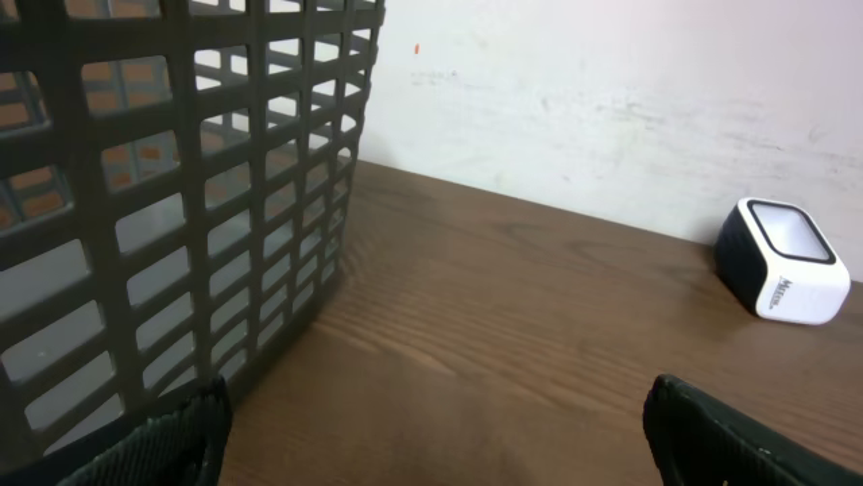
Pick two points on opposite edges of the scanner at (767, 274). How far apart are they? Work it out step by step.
Actual size ≈ 11.5 cm
Edge pixels: (739, 300), (819, 230)
Size in pixels = √((819 - 739)² + (300 - 230)²) = 106 px
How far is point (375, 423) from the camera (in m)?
0.28
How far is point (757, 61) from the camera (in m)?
0.48
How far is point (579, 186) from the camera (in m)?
0.59
